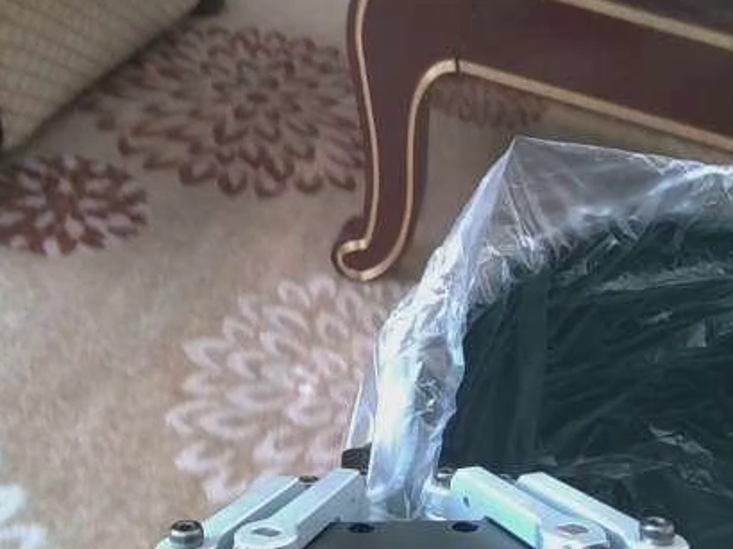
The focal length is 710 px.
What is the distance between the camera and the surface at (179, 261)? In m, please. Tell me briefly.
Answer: Looks like 0.88 m.
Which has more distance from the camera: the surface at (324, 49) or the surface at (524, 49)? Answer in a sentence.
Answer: The surface at (324, 49) is deeper.
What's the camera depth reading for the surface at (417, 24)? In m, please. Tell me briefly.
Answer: 0.70 m or so.
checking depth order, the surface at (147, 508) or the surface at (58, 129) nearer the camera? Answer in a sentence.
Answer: The surface at (147, 508) is nearer the lens.
